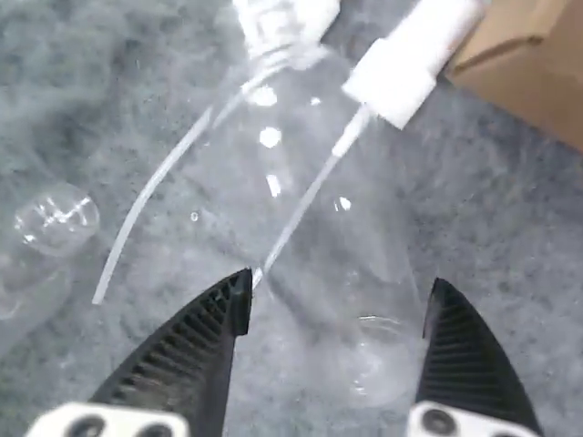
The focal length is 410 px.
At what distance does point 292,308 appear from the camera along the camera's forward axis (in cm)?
15.3

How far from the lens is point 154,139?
0.468ft

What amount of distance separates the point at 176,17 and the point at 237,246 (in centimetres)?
7.9

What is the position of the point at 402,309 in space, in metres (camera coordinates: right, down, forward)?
(0.038, 0.033, 0.151)

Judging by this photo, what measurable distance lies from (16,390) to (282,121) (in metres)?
0.154

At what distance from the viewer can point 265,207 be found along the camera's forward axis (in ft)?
0.479

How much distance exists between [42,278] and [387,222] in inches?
5.10

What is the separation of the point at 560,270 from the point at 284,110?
11.2cm

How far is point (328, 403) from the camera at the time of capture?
0.528ft

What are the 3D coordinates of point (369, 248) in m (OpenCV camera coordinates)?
(0.025, 0.010, 0.147)

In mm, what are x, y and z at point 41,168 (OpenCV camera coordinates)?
(-91, -18, 146)

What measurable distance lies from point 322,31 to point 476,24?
4.6 cm

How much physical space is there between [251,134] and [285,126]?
0.012m

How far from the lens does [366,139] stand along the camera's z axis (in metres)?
0.139

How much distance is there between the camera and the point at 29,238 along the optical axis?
150 mm

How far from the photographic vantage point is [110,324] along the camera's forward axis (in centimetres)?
16.1

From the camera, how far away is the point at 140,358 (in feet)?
0.302

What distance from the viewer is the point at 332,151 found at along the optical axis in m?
0.140
